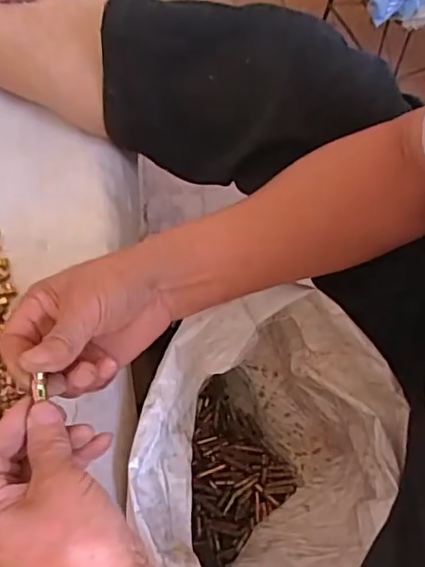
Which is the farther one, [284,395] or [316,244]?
[284,395]

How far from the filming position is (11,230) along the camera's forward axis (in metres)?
0.543

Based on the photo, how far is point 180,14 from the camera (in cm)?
51.8

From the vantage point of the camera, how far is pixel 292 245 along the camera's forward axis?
17.53 inches

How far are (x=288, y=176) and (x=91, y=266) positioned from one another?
0.545ft

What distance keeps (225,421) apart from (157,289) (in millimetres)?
471

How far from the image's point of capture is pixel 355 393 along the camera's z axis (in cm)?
57.8

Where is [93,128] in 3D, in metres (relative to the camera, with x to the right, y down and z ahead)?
(-0.113, -0.148, 0.573)

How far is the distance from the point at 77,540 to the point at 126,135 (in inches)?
14.09

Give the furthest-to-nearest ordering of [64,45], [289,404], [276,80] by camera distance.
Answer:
[289,404] → [64,45] → [276,80]

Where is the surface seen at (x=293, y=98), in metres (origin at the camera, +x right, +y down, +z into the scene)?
(0.071, -0.157, 0.499)

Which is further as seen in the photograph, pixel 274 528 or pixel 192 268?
pixel 274 528

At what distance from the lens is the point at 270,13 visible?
1.637 ft

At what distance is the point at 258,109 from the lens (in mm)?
501

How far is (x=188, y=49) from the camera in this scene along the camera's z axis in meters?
0.511

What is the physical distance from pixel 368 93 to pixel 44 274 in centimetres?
32.8

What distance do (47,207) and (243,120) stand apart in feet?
0.658

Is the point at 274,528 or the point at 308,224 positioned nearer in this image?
the point at 308,224

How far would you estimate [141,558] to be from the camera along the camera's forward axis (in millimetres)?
329

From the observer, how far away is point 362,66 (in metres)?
0.507

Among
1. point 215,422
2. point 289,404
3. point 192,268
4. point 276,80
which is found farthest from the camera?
point 215,422

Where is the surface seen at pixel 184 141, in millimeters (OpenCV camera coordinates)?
(-23, -124, 519)

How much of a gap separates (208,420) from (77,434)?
0.502m
